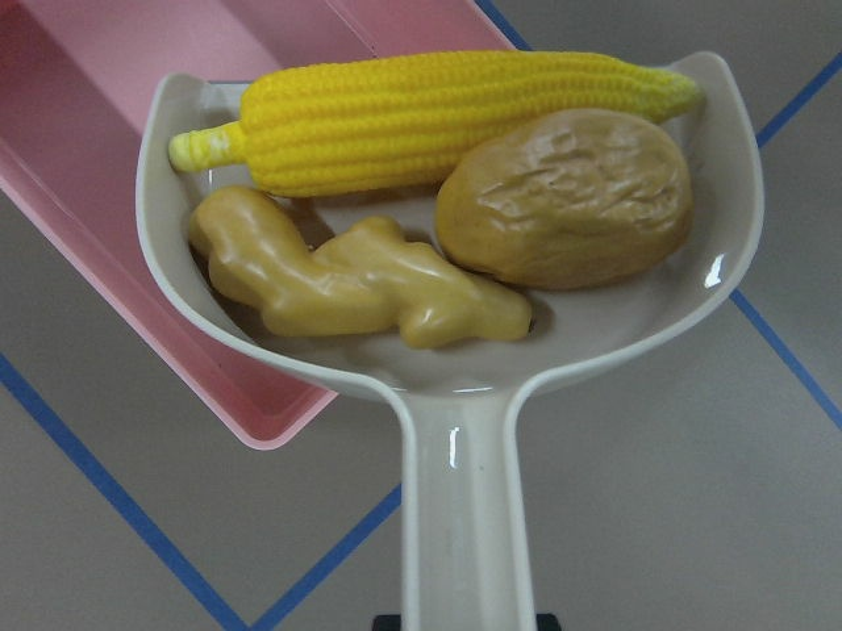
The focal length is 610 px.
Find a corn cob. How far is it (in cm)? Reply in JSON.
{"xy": [390, 121], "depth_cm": 20.4}
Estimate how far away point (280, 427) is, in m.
0.30
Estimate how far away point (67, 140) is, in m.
0.37
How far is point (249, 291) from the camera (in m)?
0.20
